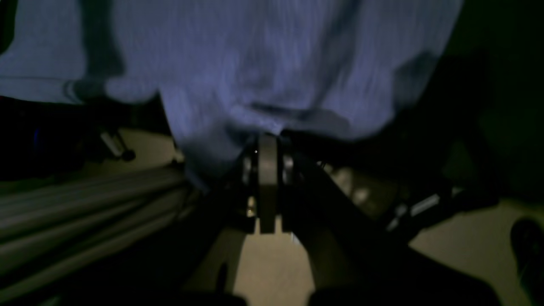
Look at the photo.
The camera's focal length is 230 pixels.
Guess how far pixel (525, 79) is from the lens. (Unit: cm)
Answer: Approximately 13.0 cm
How far is pixel (497, 137) from me, looking through this camera, in cm?
Answer: Approximately 13.9 cm
How far away does pixel (491, 17) sit from the point where this was shot, in cm?
Answer: Approximately 13.1 cm
Estimate depth: pixel (461, 48). (Unit: cm)
Answer: Approximately 13.8 cm
